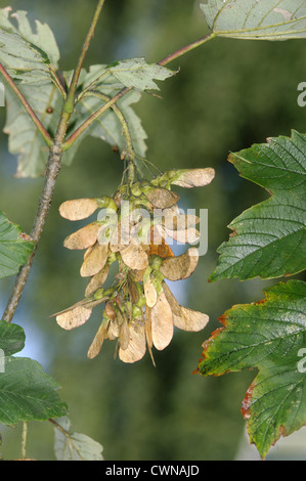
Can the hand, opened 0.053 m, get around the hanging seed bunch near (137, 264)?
no

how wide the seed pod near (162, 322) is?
1.2 cm

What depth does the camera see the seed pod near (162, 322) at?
44.6 cm

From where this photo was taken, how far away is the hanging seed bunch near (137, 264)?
43.1 cm

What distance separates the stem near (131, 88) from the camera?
46.9 cm

